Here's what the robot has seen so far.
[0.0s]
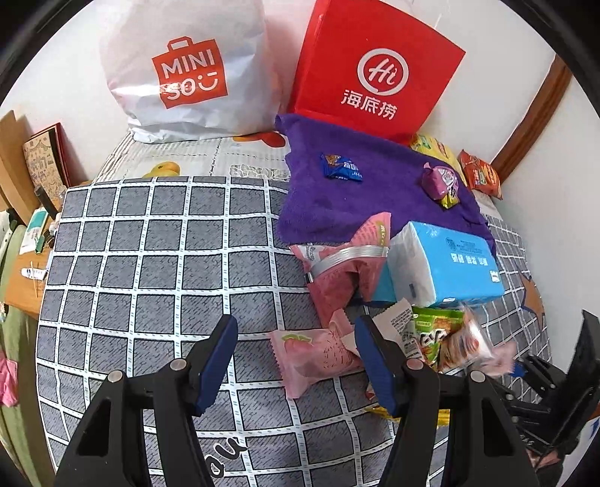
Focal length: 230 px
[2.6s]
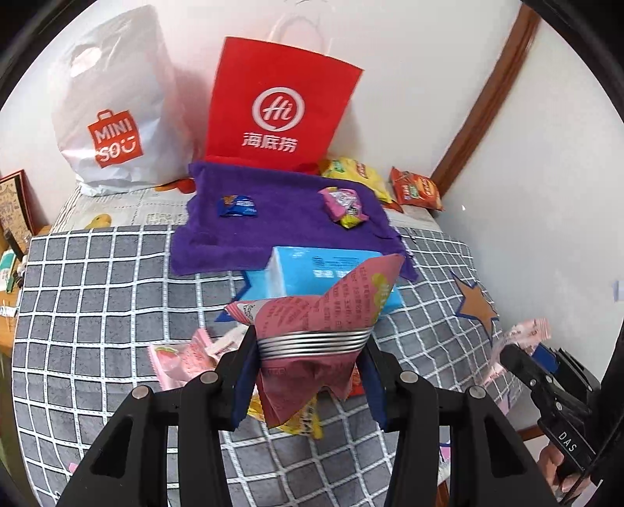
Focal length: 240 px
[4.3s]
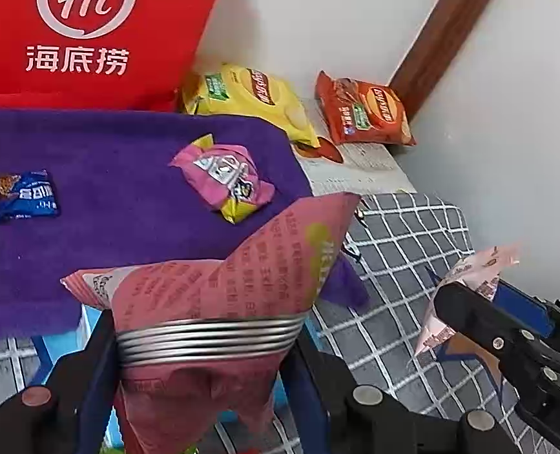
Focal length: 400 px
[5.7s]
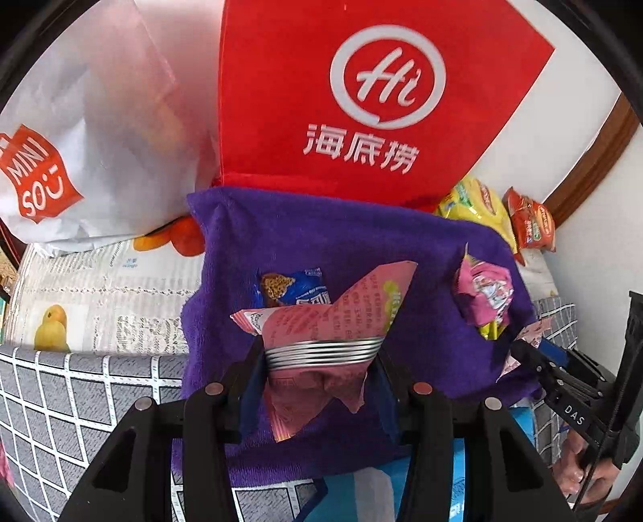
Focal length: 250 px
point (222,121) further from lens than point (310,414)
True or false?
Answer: true
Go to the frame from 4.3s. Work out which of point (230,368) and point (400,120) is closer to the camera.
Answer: point (230,368)
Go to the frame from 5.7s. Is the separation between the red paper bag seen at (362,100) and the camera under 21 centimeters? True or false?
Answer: true
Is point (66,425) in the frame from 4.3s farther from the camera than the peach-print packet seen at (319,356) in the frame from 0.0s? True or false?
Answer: false
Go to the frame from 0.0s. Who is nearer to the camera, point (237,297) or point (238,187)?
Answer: point (237,297)
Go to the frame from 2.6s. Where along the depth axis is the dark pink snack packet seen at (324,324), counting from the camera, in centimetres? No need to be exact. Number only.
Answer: 9
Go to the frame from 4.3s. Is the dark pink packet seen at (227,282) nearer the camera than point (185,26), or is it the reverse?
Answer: dark pink packet seen at (227,282)
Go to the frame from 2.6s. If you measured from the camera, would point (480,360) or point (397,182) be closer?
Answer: point (480,360)
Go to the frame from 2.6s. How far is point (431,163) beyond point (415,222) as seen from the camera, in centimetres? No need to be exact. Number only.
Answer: 9
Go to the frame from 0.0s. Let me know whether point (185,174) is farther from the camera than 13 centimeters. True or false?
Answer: true
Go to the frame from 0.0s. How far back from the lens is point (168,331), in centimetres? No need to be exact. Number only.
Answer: 16
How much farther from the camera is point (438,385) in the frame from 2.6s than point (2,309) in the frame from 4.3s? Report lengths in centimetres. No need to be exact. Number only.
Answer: 9
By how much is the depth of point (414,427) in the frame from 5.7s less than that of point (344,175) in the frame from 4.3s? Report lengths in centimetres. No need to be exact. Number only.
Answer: 47
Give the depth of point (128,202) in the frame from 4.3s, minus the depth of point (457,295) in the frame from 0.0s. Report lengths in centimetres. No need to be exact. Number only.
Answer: 16
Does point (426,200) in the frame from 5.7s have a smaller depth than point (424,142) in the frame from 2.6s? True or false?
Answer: true
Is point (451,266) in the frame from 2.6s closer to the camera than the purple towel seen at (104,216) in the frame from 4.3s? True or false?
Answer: false
